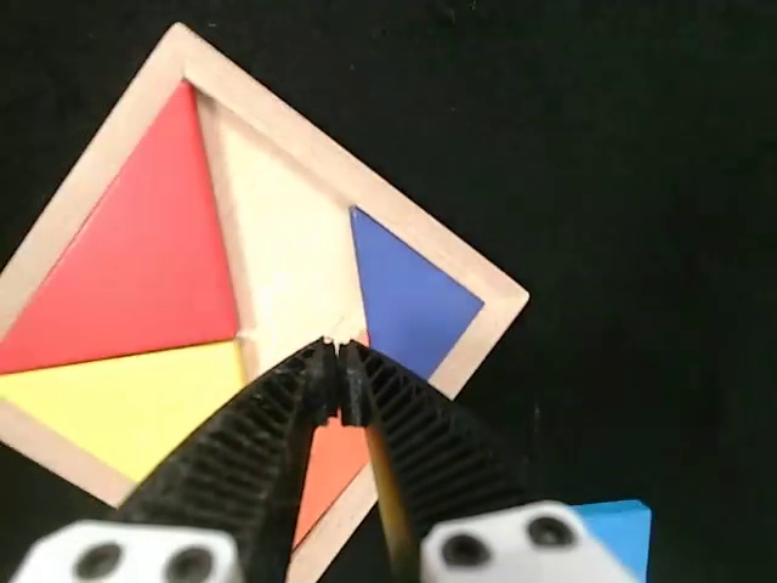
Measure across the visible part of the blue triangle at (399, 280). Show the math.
Actual size ≈ 2.6 cm
Edges: (367, 324), (419, 254)
Size in pixels = √((419 − 367)² + (324 − 254)²) = 87 px
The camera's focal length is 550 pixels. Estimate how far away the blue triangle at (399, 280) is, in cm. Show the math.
Depth = focal length × actual size ÷ size in pixels = 550 × 2.6 ÷ 87 = 16.4 cm
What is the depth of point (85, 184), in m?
0.151
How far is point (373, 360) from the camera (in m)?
0.123
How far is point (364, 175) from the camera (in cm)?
15.9
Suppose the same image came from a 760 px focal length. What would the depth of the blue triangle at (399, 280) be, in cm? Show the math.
Depth = focal length × actual size ÷ size in pixels = 760 × 2.6 ÷ 87 = 22.7 cm
